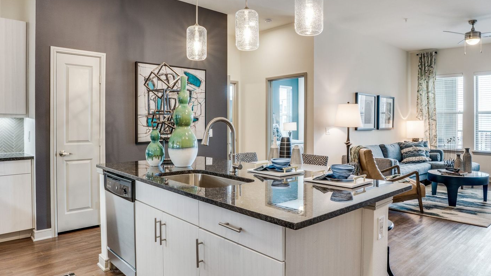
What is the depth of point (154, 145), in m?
2.67
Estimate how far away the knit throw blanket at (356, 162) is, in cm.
352.3
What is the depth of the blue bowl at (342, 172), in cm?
197.9
